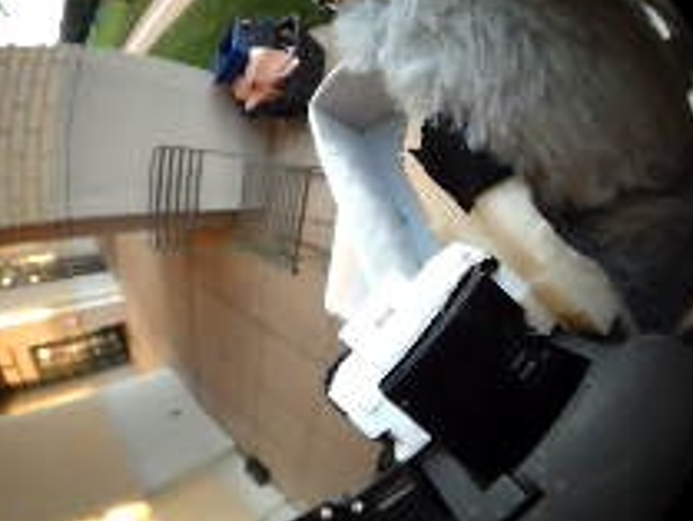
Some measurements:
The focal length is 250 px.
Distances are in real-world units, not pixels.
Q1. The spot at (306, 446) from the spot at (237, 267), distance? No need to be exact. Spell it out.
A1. One hundred sixty-two centimetres

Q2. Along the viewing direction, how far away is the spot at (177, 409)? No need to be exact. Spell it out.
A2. Two hundred seventy-four centimetres

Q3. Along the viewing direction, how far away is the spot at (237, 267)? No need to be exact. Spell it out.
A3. One hundred ninety centimetres

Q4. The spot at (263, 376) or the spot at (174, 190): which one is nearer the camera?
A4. The spot at (174, 190)

